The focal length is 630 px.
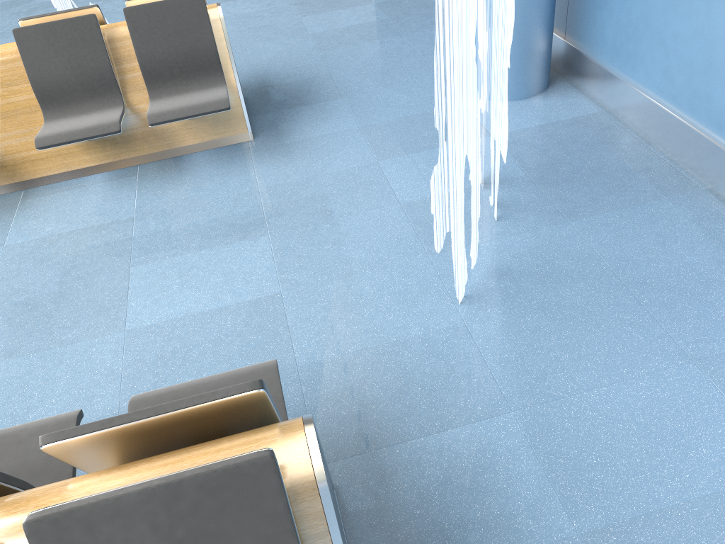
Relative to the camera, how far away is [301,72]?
5023 millimetres

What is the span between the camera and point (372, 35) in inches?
216

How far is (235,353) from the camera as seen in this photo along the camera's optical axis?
272cm

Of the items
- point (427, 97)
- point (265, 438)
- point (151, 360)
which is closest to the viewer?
point (265, 438)

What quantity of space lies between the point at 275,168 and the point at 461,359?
1.92 meters

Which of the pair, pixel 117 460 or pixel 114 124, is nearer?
pixel 117 460

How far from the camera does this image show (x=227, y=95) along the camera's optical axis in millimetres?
3820

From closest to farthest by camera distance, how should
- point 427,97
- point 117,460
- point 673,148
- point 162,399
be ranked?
point 117,460, point 162,399, point 673,148, point 427,97

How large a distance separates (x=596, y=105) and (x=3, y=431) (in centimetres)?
370

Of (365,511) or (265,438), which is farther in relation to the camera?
(365,511)

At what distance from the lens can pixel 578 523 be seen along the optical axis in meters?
1.98

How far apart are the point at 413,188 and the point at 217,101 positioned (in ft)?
4.27

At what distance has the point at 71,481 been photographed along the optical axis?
1392 millimetres

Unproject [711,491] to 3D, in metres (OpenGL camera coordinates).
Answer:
(1.12, -0.70, -2.01)

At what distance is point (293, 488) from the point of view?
1349 millimetres

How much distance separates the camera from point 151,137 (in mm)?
4105

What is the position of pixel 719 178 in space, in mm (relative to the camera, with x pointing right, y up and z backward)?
(1784, 469, -3137)

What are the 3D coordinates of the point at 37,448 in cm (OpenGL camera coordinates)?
(-100, -54, -194)

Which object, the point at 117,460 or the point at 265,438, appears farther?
the point at 117,460

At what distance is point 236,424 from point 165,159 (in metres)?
3.01

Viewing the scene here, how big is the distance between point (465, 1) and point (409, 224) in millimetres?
1390

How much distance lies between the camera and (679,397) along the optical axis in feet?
7.51

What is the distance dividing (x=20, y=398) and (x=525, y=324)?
216 cm
